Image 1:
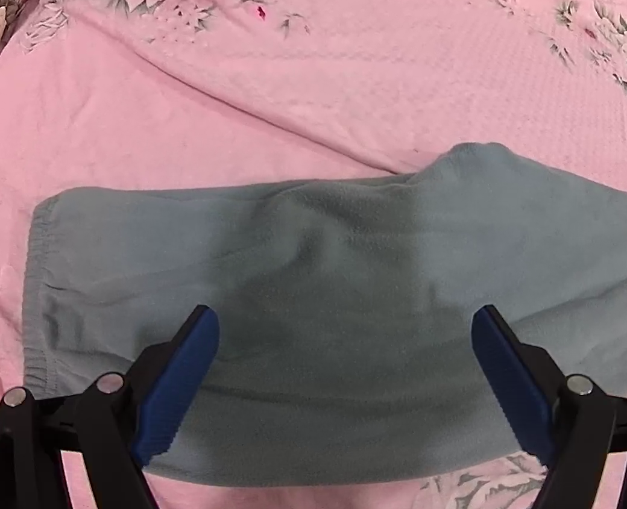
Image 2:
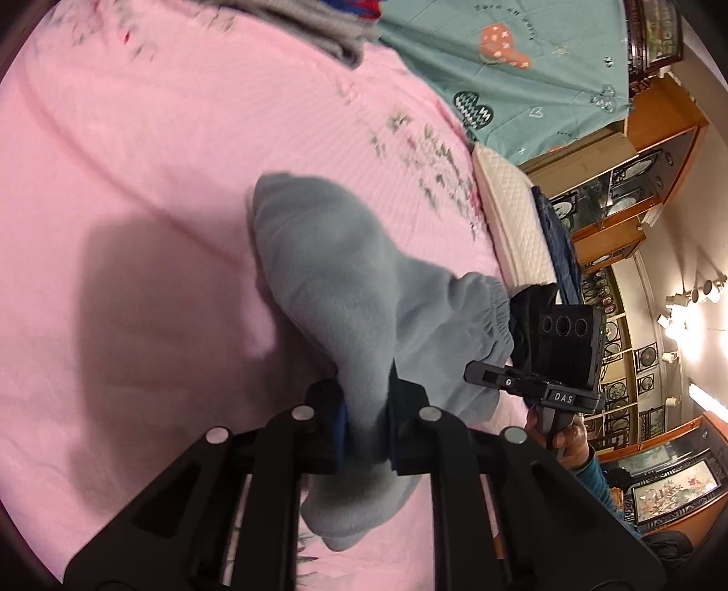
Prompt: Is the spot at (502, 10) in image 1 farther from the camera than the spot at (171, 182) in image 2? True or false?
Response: True.

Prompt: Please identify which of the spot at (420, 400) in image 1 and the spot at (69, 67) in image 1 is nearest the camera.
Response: The spot at (420, 400) in image 1.

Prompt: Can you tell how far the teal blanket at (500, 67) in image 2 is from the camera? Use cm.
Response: 45.3 centimetres.

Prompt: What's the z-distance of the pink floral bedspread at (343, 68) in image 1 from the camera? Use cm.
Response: 23.7 centimetres.

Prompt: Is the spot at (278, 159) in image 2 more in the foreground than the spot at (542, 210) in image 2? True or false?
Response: True.

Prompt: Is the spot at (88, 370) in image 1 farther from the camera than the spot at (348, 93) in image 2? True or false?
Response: False.

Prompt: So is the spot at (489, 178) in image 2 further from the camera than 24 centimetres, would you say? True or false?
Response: True.

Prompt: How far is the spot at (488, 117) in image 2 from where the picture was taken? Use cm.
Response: 62.1 centimetres.

